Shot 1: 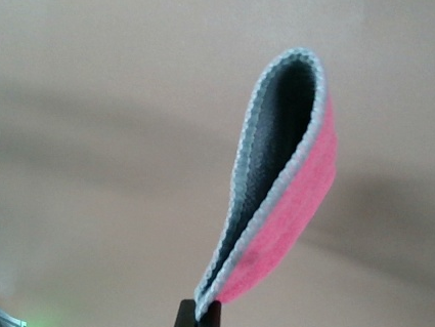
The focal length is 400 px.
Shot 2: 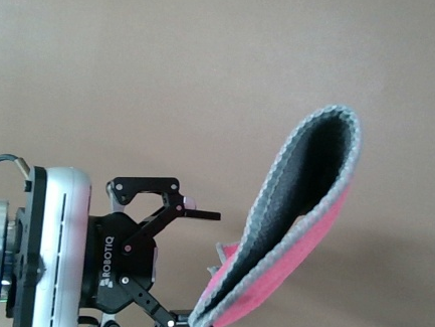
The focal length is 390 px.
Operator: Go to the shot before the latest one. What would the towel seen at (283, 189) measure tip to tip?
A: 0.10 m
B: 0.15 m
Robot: A
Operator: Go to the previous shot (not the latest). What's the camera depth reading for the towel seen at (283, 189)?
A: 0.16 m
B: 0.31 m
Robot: A
